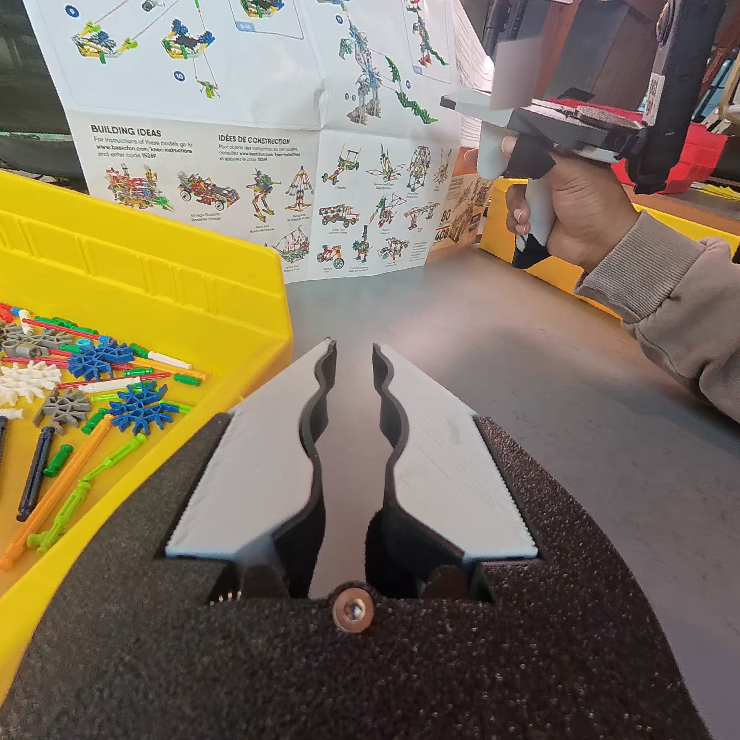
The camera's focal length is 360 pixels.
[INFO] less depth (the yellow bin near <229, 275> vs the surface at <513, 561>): The surface at <513, 561>
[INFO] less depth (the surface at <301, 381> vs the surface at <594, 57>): The surface at <301, 381>
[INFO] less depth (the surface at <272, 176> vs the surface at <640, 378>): The surface at <272, 176>
